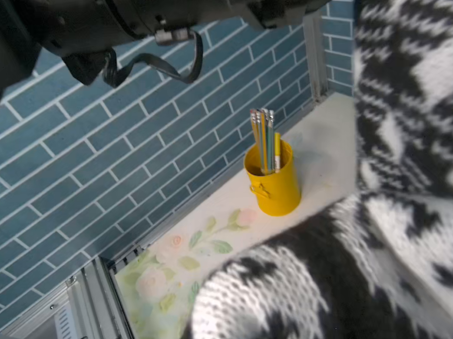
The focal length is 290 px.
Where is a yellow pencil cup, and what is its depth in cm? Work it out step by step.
Position in the image: (275, 188)
Edge pixels: (250, 183), (295, 175)
Size in the image = √((295 − 250)² + (183 − 175)²) = 46 px
True size ≈ 8.8 cm
Distance = focal length × true size / size in the image = 290 × 8.8 / 46 = 55.5 cm
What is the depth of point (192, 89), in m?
0.644
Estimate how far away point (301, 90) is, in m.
0.792
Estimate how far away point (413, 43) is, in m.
0.104
